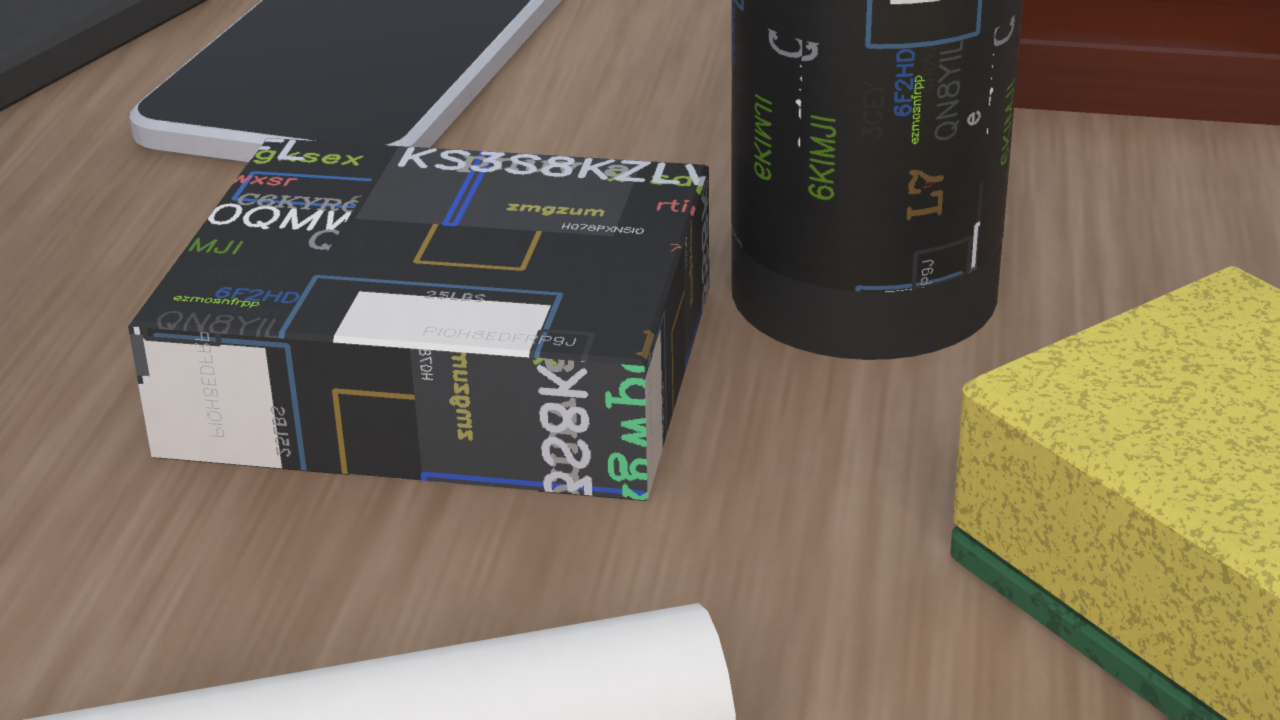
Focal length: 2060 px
**depth from camera for the spot at (186, 393)
(Unit: cm) A rough figure will do. Reply in plain English.**
Looks like 36 cm.

**How far off is the spot at (1207, 356) from whoever took this picture? (Unit: cm) A rough figure will do. Reply in plain English.**
About 32 cm.

**Need the farther of the spot at (722, 77) and the spot at (773, 91) from the camera. Reply in plain English.**
I think the spot at (722, 77).

**What's the camera depth reading for the box @ (432, 318)? (Unit: cm) A rough figure will do. Reply in plain English.**
The camera is 35 cm from the box @ (432, 318).

**If I'm looking through this camera, how far away is the spot at (1205, 399)? (Unit: cm) A rough figure will do. Reply in plain English.**
Approximately 31 cm.

**If you measured straight from the box @ (432, 318) to the spot at (1018, 83) with a ruler, what would you get? (Unit: cm) A rough figure will do. Reply in plain English.**
That's roughly 19 cm.

**Tell me how far into the scene the spot at (10, 129) sits, measured from the camera. (Unit: cm) A rough figure will do. Reply in plain English.**
Its depth is about 48 cm.

**Quick one: depth of the spot at (1018, 83)? (Unit: cm) A rough figure will do. Reply in plain English.**
Close to 48 cm.

